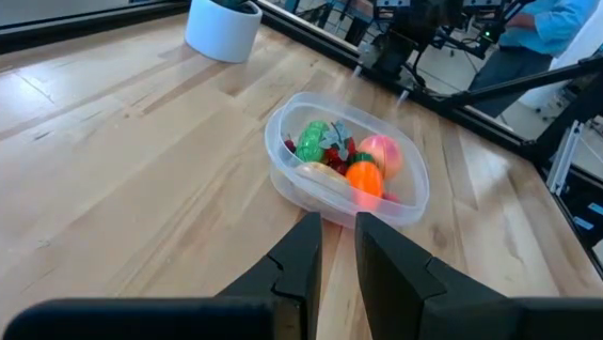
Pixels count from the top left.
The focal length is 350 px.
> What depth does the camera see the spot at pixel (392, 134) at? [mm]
Maybe 407 mm.
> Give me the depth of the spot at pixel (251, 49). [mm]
It's about 531 mm away.
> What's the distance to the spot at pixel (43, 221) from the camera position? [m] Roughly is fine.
About 0.22 m.
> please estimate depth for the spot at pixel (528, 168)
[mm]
About 672 mm from the camera.
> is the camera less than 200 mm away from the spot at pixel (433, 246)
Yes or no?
no
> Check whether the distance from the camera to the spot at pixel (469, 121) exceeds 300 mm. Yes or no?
yes
